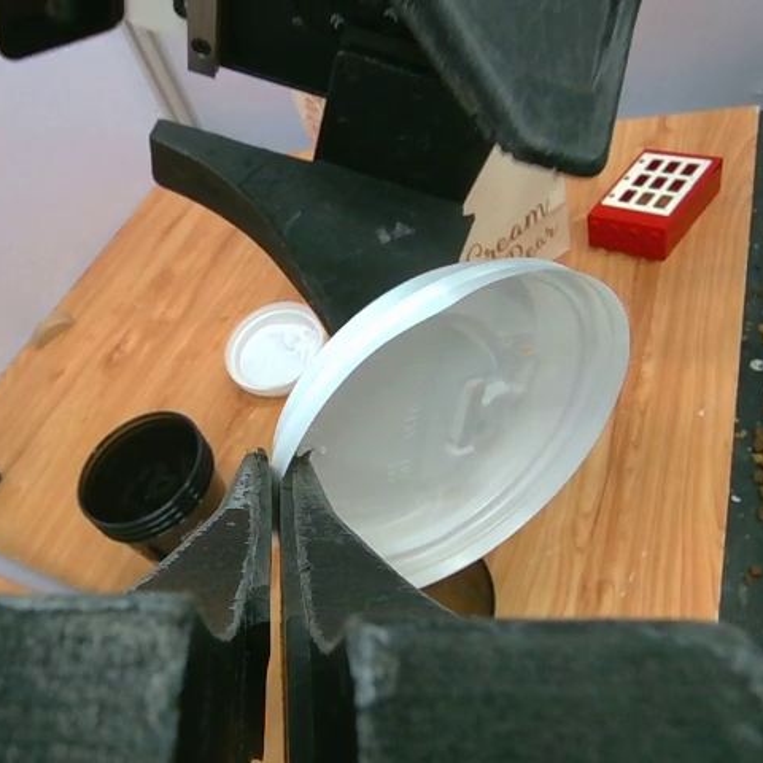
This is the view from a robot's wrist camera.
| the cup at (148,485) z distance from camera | 49.3 cm |
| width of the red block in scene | 7.0 cm |
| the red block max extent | 10.4 cm |
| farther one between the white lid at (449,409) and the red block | The red block |
